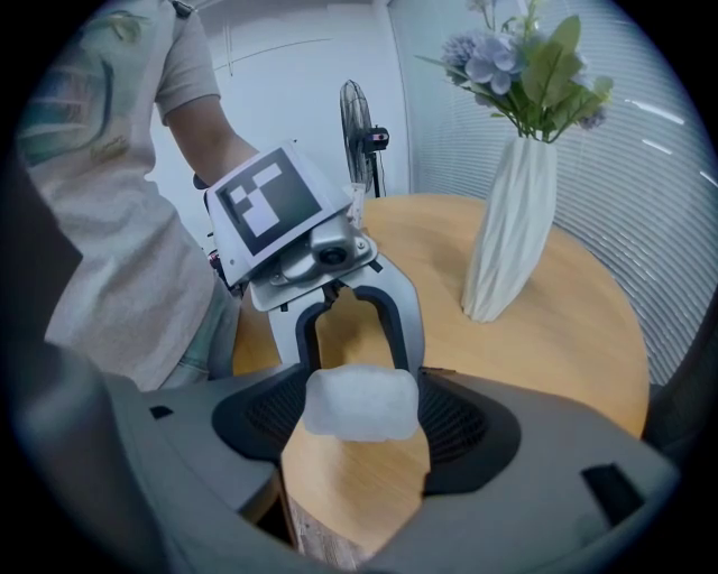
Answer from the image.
Based on this photo, what's the distance between point (336,159) and point (378,216)?
(A) 76.3 cm
(B) 114.6 cm
(C) 50.8 cm
(D) 33.8 cm
B

Camera distance of point (466,228)?
(A) 40.8 cm
(B) 83.5 cm
(C) 171.0 cm
A

Is point (360,246) or point (378,216) the nearer one?
(A) point (378,216)
(B) point (360,246)
B

I need to know if point (365,219) is closer than 41 cm to the camera.
(A) Yes
(B) No
B

How far is point (336,159) from me, looking through this camera?
(A) 62.5 cm
(B) 257.6 cm
(C) 126.9 cm
C

What's the length of the vector from point (360,246) to point (314,251)?
(A) 7.5 cm
(B) 15.7 cm
(C) 3.5 cm
C

the depth at point (314,251)?
(A) 11.1 cm
(B) 5.3 cm
A

Give the 3D distance separating point (365,219) and point (466,228).
(A) 53.5 cm
(B) 31.7 cm
B

